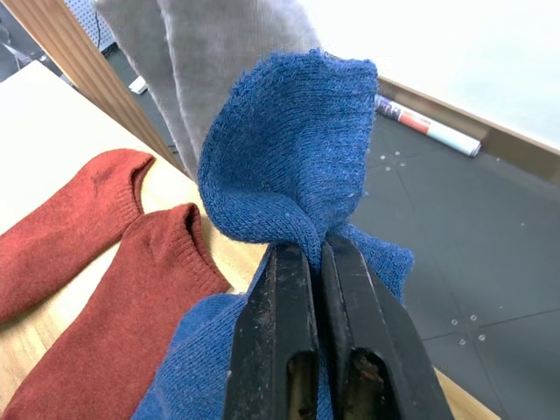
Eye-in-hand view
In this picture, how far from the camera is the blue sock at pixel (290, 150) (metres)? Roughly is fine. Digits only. 0.10
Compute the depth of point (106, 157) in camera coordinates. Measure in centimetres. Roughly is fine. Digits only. 31
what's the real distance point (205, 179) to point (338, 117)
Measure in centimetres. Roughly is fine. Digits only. 4
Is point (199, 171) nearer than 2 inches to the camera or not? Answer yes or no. no
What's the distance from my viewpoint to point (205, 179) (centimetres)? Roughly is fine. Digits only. 9
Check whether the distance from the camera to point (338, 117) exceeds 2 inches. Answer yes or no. yes
